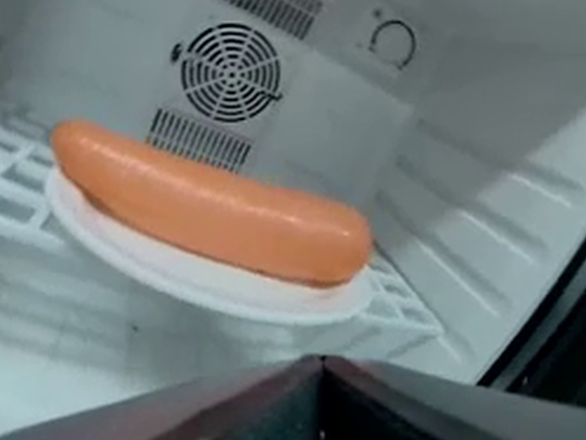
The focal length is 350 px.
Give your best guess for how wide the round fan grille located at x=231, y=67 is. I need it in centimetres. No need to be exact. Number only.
8
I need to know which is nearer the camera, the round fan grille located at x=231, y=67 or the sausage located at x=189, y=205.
sausage
